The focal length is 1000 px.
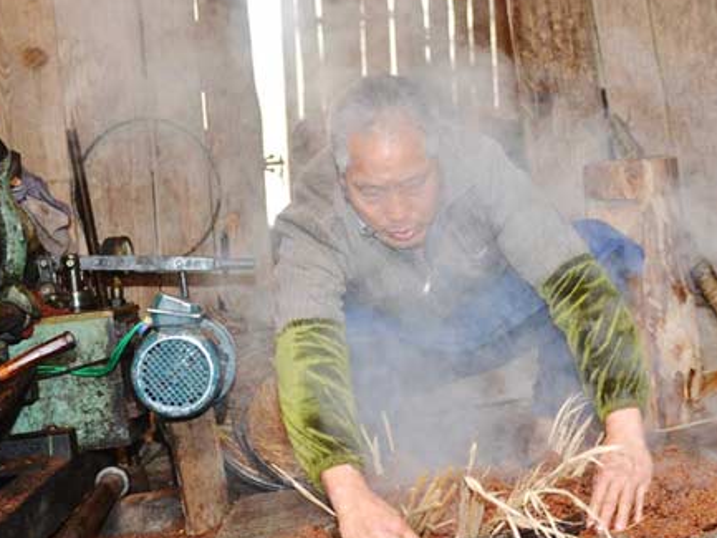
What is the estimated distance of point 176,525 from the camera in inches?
163

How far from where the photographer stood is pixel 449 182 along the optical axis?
3.49 metres

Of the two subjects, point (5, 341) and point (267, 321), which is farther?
point (267, 321)

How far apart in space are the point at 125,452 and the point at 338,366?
202 cm

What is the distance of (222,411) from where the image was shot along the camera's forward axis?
477 cm

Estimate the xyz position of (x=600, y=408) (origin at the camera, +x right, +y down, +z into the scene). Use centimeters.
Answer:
(74, 43, 310)

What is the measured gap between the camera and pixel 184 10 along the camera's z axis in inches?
220

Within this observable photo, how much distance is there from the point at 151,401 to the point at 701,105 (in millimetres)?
3677

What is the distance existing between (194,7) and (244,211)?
117cm

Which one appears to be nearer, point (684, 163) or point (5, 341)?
point (5, 341)

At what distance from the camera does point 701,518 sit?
284 cm

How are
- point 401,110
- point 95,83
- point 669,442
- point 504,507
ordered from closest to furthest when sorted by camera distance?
point 504,507 → point 401,110 → point 669,442 → point 95,83

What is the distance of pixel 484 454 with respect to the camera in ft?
13.4

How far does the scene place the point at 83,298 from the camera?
151 inches

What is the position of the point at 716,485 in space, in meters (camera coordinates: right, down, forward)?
(1.08, 0.66, 3.05)

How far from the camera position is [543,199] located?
140 inches

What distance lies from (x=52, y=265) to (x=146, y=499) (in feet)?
3.49

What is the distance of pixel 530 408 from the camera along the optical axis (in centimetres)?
469

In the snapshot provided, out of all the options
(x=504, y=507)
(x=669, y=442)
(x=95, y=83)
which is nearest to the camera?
(x=504, y=507)

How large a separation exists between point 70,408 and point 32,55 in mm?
2586

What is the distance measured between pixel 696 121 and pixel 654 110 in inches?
9.5

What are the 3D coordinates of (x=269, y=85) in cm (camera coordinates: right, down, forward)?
(-52, -106, 578)

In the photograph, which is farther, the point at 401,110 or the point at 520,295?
the point at 520,295
